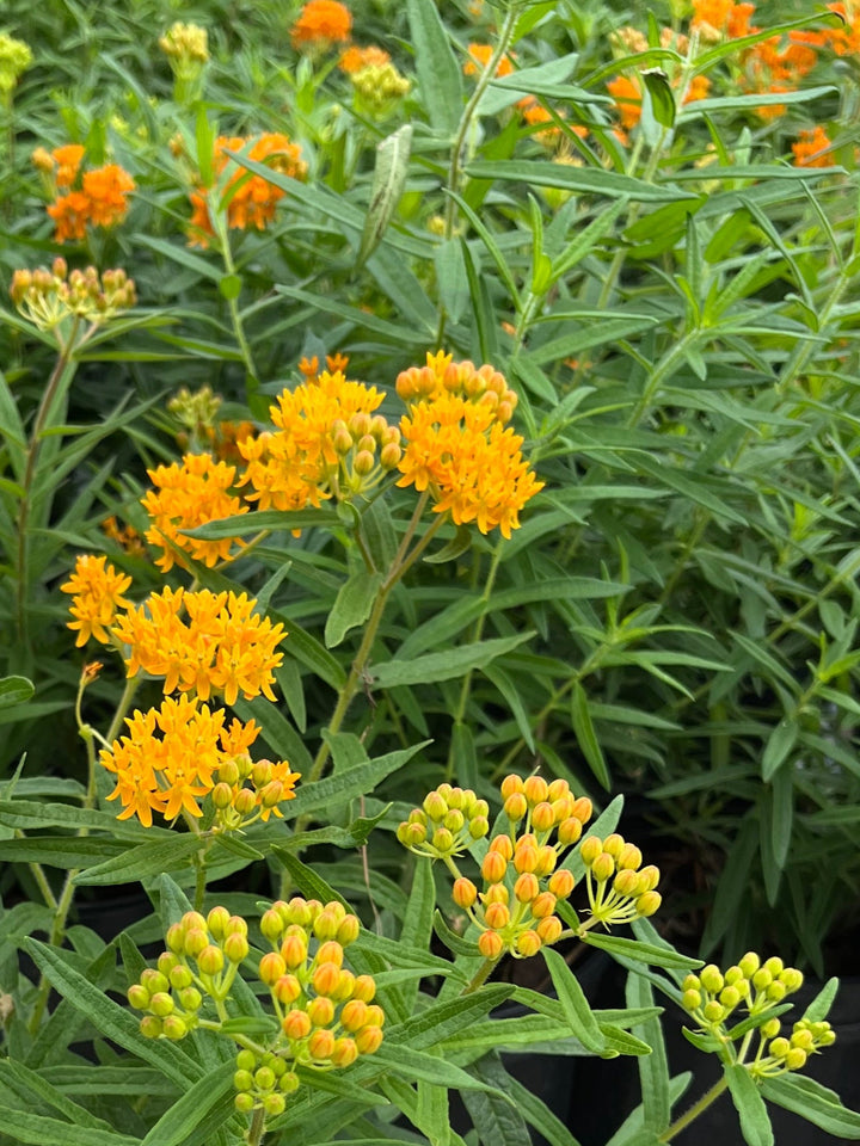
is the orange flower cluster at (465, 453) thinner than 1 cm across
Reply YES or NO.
NO
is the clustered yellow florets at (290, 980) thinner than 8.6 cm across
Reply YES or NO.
YES
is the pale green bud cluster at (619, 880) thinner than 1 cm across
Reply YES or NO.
NO
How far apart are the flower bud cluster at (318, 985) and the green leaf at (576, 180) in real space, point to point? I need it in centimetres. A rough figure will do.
34 cm
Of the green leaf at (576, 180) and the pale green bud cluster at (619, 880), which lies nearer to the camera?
the pale green bud cluster
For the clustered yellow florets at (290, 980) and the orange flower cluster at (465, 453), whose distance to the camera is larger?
the orange flower cluster
